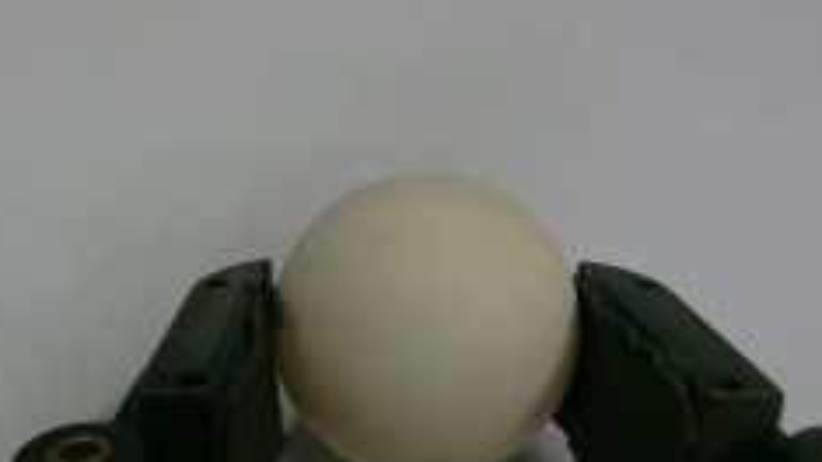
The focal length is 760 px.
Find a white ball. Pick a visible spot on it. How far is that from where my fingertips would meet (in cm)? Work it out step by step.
Where the fingertips would meet: pixel (418, 351), depth: about 11.4 cm
White ball: pixel (428, 337), depth: about 7.5 cm
Ahead = object depth - fingertip depth = 7.5 - 11.4 = -3.9 cm
Right of the fingertips: about -0.2 cm
Down from the fingertips: about -0.4 cm
Distance = sqrt(ahead^2 + right^2 + down^2) = sqrt((-3.9)^2 + (-0.2)^2 + (-0.4)^2) = 3.9 cm
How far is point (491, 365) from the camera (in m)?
0.076
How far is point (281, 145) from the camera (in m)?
0.146
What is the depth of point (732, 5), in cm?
17.1
